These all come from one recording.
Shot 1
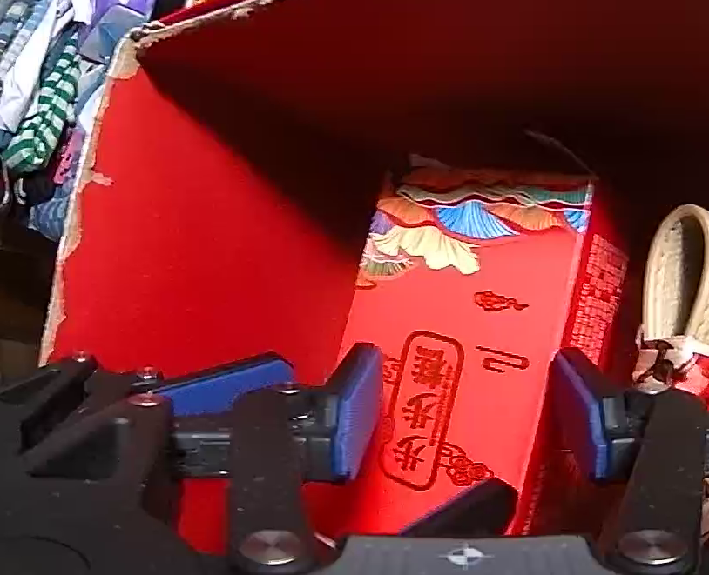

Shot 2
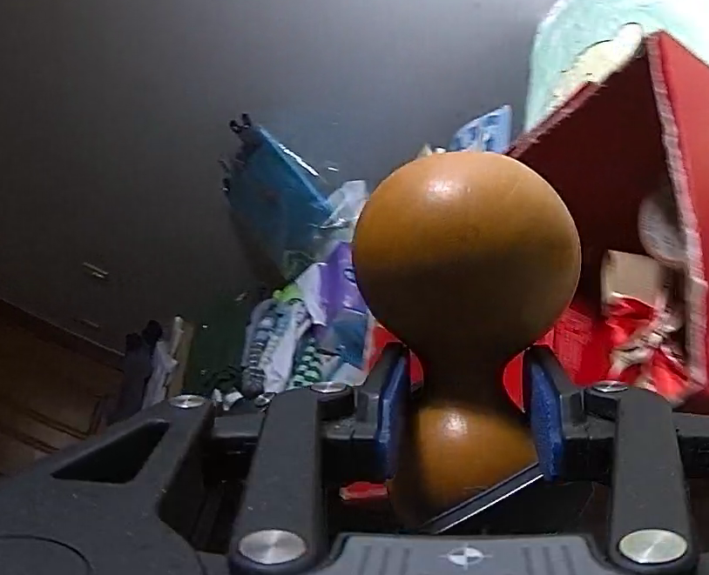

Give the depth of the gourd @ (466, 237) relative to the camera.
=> 0.128 m
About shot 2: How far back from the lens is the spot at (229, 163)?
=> 1.161 m
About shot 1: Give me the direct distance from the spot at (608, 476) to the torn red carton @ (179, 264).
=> 0.175 m
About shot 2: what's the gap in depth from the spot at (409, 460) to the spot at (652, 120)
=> 0.187 m
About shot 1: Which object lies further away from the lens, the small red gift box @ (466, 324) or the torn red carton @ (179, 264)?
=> The torn red carton
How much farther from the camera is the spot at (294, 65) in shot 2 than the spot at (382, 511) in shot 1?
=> 0.720 m
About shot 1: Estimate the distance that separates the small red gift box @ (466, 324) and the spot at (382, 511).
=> 0.064 m
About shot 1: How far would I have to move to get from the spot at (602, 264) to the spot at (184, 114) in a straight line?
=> 0.151 m
